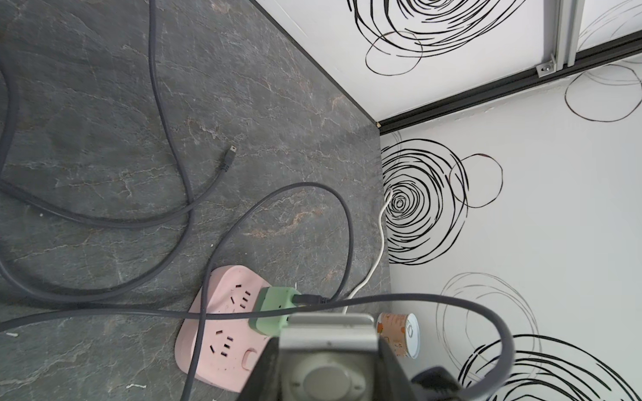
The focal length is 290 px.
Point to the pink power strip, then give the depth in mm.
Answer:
(222, 339), 277 mm

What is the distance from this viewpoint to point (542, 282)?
22.24 inches

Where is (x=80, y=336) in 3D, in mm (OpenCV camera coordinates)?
(-173, 91, 219)

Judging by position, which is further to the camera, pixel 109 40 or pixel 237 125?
pixel 237 125

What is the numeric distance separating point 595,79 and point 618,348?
480mm

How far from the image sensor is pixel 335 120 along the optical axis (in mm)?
585

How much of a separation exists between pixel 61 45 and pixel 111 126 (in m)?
0.066

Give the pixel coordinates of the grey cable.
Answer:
(166, 220)

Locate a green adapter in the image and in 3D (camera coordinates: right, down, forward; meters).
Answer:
(275,303), at (-0.045, 0.096, 0.297)

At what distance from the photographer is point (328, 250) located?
1.626 feet

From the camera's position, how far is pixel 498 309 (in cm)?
59.8

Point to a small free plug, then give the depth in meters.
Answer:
(229, 157), 0.344 meters

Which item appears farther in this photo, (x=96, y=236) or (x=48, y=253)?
(x=96, y=236)

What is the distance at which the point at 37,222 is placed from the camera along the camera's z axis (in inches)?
8.19

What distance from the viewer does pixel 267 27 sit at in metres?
0.449

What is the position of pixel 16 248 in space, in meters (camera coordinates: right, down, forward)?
(-0.200, 0.029, 0.198)

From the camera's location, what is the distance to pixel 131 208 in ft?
0.846

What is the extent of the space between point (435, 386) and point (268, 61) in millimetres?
443

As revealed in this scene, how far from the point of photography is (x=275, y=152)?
1.379ft

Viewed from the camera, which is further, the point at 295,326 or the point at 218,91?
the point at 218,91

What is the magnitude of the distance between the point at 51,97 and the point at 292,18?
1.290 feet
